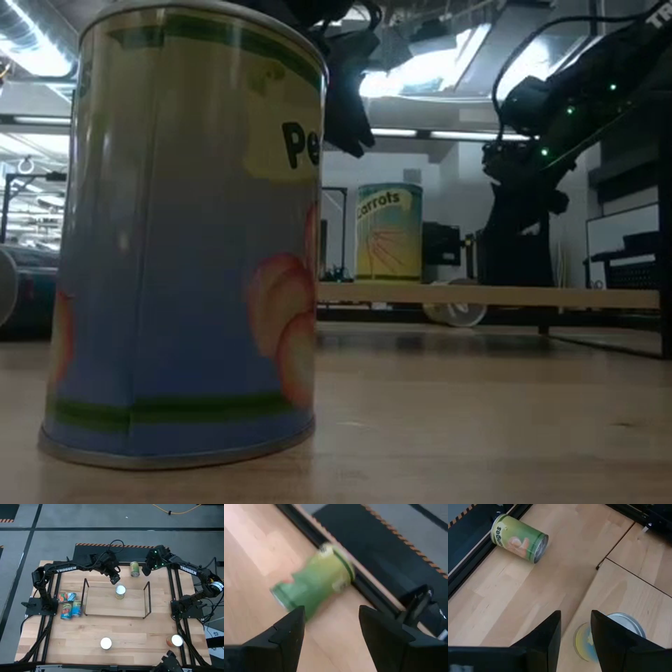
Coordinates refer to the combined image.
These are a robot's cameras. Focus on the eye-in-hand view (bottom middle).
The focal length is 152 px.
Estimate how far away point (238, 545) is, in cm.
25.7
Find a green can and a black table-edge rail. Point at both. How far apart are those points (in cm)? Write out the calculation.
Green can: pixel (314, 581), depth ≈ 17.7 cm
Black table-edge rail: pixel (376, 599), depth ≈ 21.4 cm
Difference across the image ≈ 9.1 cm
Depth difference = 21.4 - 17.7 = 3.7 cm
Total distance = sqrt(difference across the image^2 + depth difference^2) = sqrt(9.1^2 + 3.7^2) = 9.8 cm
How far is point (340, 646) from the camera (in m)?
0.20
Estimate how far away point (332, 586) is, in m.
0.19
